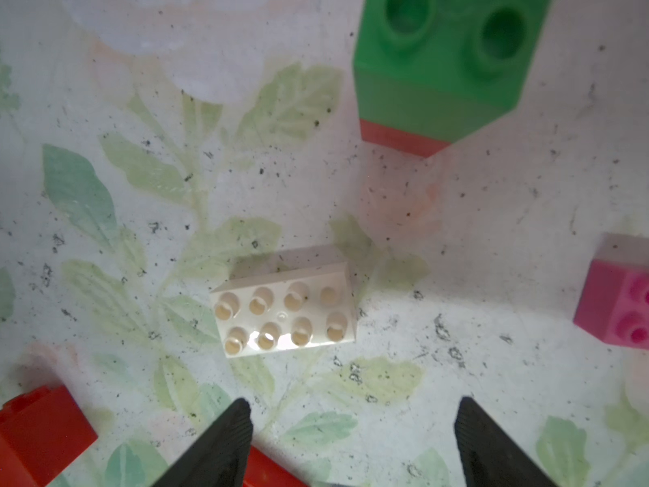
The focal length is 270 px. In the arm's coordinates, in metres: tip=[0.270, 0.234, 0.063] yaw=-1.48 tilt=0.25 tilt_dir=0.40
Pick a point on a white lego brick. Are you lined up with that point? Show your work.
White lego brick: at (291, 310)
Going straight down, the gripper lands at: (362, 332)
Gap right in the picture: about -0.030 m
Gap up in the picture: about 0.021 m
Picture right, in the arm's axes = (cos(yaw), sin(yaw)) = (cos(-1.48), sin(-1.48)) = (0.091, -0.996)
Picture up, in the arm's axes = (-sin(yaw), cos(yaw)) = (0.996, 0.091)
Move = gap right * picture right + gap up * picture up = -0.030 * (0.091, -0.996) + 0.021 * (0.996, 0.091) = (0.018, 0.032) m
Target = tip + move = (0.270, 0.234) + (0.018, 0.032) = (0.288, 0.266) m
Length of the move = sqrt(0.018^2 + 0.032^2) = 0.037 m
Lined up (within 0.02 m)? 0.037 >= 0.02, so no
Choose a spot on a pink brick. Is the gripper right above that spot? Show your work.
Pink brick: at (637, 308)
Going straight down, the gripper lands at: (362, 332)
Gap right in the picture: about 0.117 m
Gap up in the picture: about 0.026 m
Picture right, in the arm's axes = (cos(yaw), sin(yaw)) = (cos(-1.48), sin(-1.48)) = (0.091, -0.996)
Picture up, in the arm's axes = (-sin(yaw), cos(yaw)) = (0.996, 0.091)
Move = gap right * picture right + gap up * picture up = 0.117 * (0.091, -0.996) + 0.026 * (0.996, 0.091) = (0.037, -0.114) m
Target = tip + move = (0.270, 0.234) + (0.037, -0.114) = (0.307, 0.120) m
Length of the move = sqrt(0.037^2 + (-0.114)^2) = 0.120 m
Lined up (within 0.02 m)? 0.120 >= 0.02, so no
